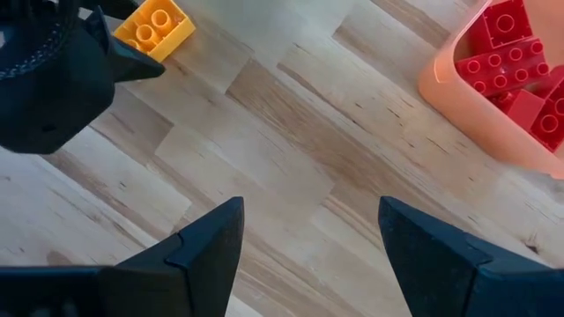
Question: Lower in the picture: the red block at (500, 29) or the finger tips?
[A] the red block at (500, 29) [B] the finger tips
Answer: B

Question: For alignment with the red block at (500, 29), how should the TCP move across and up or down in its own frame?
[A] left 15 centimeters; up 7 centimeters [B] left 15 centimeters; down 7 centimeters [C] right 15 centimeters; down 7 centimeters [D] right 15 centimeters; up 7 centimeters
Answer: D

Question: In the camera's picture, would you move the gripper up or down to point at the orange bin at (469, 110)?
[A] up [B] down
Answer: A

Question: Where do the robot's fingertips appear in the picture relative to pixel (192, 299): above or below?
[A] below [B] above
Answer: B

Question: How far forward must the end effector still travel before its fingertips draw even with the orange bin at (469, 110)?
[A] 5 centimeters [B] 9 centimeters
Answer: B

